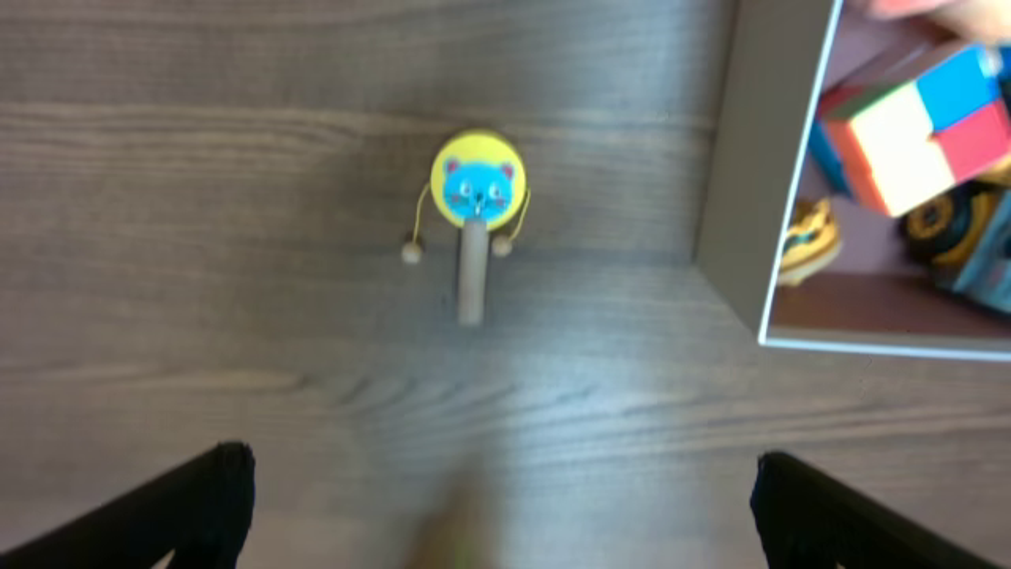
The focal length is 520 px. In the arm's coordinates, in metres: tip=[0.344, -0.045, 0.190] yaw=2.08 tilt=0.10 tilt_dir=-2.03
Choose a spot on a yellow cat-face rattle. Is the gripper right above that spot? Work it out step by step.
Yellow cat-face rattle: pixel (476, 187)
Spot straight below the gripper: (525, 215)
Offset right in the image ≈ -0.026 m
Offset up in the image ≈ 0.017 m
Image right, in the arm's axes = (cos(yaw), sin(yaw)) = (cos(2.08), sin(2.08)) = (-0.487, 0.873)
Image up, in the arm's axes = (-sin(yaw), cos(yaw)) = (-0.873, -0.487)
Move = offset right · image right + offset up · image up = -0.026 · (-0.487, 0.873) + 0.017 · (-0.873, -0.487) = (-0.002, -0.031) m
Target = tip + move = (0.344, -0.045) + (-0.002, -0.031) = (0.342, -0.076) m
Distance to move = √((-0.002)² + (-0.031)²) = 0.031 m
Lined up (within 0.02 m)? 0.031 ≥ 0.02, so no
